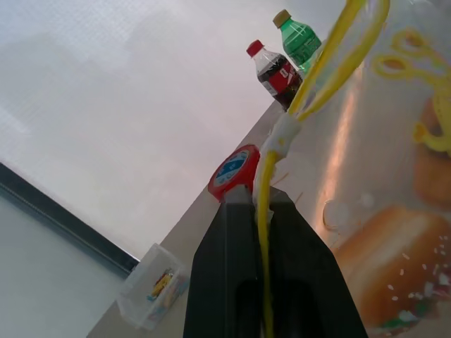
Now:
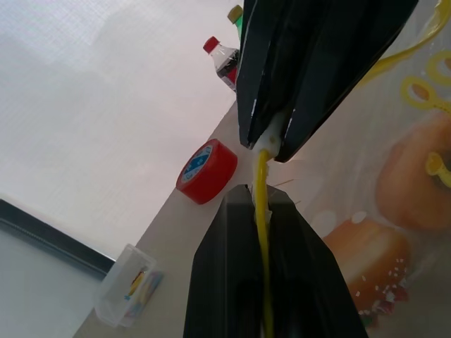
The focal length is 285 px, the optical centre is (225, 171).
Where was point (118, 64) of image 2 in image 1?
[155, 63]
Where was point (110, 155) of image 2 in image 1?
[141, 153]
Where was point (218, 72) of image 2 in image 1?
[260, 76]
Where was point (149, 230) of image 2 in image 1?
[173, 231]
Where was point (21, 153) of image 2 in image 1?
[57, 144]
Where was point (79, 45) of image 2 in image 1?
[120, 43]
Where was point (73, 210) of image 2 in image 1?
[101, 205]
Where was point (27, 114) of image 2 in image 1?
[66, 107]
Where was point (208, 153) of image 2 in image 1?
[244, 159]
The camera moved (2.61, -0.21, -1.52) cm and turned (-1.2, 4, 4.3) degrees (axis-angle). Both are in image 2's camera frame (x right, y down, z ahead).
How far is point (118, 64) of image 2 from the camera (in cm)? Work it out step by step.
In image 1: (155, 63)
Lens distortion: small
With the camera's turn undone = (155, 63) rotated by (1.2, -4, -4.3) degrees = (124, 60)
Shift in x = 124 − 118 = 6 px, too small to triangulate
Estimated depth ≈ 79.0 cm
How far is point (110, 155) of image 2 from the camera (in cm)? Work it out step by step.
In image 1: (141, 153)
Lens distortion: small
With the camera's turn undone = (141, 153) rotated by (1.2, -4, -4.3) degrees = (117, 154)
Shift in x = 117 − 110 = 7 px, too small to triangulate
Estimated depth ≈ 82.8 cm
